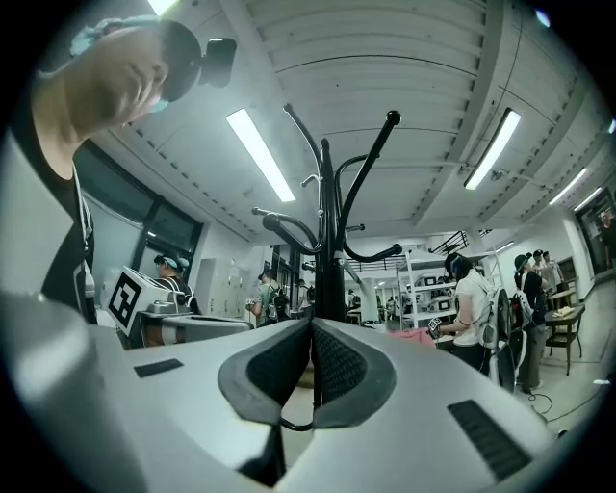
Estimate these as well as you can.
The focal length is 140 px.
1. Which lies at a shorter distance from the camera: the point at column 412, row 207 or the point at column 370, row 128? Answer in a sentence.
The point at column 370, row 128 is closer.
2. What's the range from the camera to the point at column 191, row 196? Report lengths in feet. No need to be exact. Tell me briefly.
Around 6 ft.
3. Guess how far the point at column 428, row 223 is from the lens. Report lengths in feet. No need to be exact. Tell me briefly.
Maybe 8 ft.
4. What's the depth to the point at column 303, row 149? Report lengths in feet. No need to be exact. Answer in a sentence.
It's 5 ft away.
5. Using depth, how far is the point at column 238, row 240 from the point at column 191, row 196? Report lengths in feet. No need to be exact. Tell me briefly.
Estimated: 5 ft.
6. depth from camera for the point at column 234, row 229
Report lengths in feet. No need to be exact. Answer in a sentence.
Its depth is about 10 ft.
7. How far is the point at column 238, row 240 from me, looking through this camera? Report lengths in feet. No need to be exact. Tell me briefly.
10 ft.
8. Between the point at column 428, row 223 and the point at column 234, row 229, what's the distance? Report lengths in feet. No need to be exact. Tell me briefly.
Approximately 13 ft.
